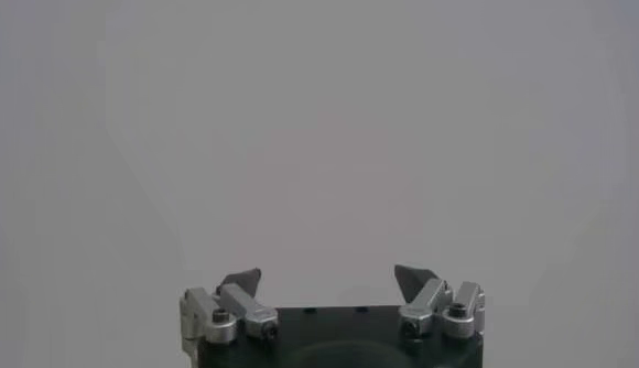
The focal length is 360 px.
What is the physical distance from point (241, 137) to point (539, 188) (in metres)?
0.344

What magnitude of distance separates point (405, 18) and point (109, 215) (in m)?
0.420

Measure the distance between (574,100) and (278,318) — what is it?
433 mm

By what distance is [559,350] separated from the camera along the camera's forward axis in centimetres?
36.2

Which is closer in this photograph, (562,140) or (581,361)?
(581,361)

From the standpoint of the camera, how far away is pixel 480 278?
386mm

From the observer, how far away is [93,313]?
42.2 cm

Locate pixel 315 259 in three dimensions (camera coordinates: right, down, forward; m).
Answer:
(-0.005, 0.087, 0.414)

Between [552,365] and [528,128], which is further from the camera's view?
[528,128]

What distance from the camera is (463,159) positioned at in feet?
1.382

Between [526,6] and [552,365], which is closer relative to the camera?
[552,365]

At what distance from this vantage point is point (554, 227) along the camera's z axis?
1.283ft

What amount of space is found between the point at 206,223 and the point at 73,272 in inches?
6.75

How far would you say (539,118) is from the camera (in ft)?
1.375

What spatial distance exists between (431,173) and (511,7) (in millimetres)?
216

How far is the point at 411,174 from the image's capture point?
0.423 meters

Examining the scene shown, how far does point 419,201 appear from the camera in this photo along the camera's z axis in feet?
1.368

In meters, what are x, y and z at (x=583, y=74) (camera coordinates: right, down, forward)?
(0.304, -0.126, 0.419)

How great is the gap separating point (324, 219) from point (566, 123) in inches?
11.80

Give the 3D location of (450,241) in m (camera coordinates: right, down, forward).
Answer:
(0.145, 0.065, 0.401)

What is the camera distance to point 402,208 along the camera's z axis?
41.7cm
